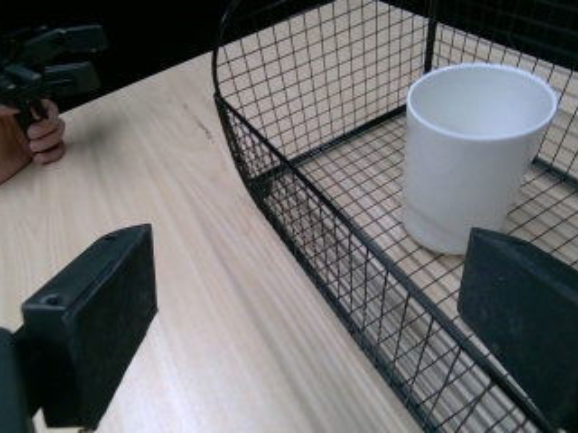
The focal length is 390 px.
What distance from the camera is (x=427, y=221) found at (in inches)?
9.95

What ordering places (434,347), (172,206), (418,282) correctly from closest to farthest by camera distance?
(434,347), (418,282), (172,206)

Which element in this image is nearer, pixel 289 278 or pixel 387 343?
pixel 387 343

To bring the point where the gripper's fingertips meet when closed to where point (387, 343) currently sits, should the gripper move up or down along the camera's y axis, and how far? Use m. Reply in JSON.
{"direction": "down", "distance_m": 0.071}

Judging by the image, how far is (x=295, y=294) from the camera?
0.908 feet

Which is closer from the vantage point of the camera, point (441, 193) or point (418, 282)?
point (441, 193)

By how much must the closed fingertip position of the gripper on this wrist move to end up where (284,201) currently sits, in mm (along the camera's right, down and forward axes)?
(-7, -20, 225)

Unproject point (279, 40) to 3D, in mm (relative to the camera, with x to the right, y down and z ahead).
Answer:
(-15, -249, 554)

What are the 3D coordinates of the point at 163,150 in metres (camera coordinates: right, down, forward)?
(-0.135, -0.071, 0.416)

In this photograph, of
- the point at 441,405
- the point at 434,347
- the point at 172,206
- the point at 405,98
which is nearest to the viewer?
the point at 441,405

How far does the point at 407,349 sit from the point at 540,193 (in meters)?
0.162

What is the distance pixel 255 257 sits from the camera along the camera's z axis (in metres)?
0.304

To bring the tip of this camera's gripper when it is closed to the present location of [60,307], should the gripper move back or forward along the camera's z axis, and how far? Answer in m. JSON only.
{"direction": "back", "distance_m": 0.054}

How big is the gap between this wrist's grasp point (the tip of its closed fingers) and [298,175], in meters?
0.099

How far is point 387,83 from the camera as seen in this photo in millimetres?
435

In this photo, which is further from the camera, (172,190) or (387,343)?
(172,190)

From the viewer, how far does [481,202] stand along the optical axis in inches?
8.86

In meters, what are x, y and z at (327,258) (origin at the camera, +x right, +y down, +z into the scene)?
(0.028, 0.031, 0.292)

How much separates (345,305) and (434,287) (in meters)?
0.059

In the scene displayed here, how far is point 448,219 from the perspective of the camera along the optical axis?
0.241 m

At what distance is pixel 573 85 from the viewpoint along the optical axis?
37.5cm

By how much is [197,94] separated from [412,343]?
0.386m

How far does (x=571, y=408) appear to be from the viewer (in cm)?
6.7

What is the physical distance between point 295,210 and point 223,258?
0.241 ft

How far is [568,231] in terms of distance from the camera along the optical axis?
0.277 metres

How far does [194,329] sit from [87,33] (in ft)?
1.116

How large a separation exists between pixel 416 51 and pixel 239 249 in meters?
0.330
